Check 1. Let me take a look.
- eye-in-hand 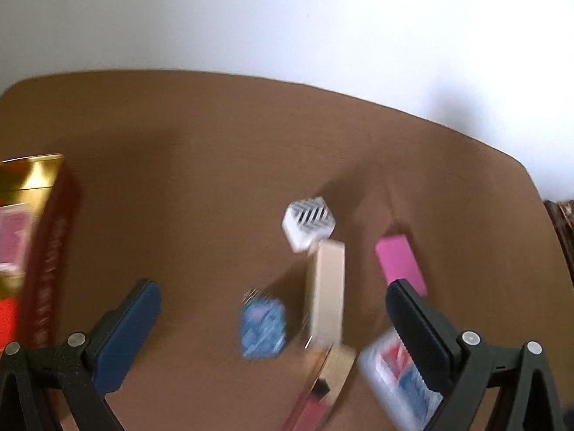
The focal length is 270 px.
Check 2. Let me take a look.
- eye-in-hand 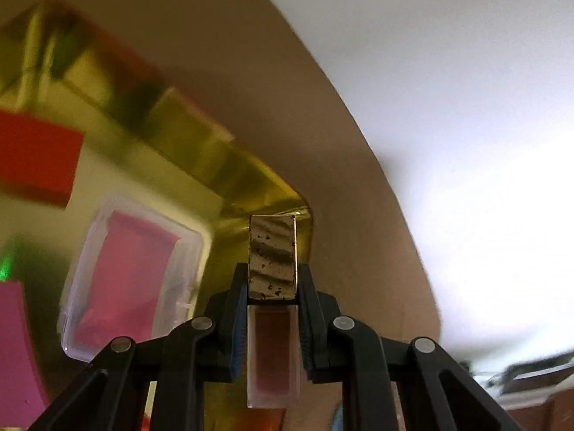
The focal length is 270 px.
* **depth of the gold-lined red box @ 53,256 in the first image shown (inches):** 7
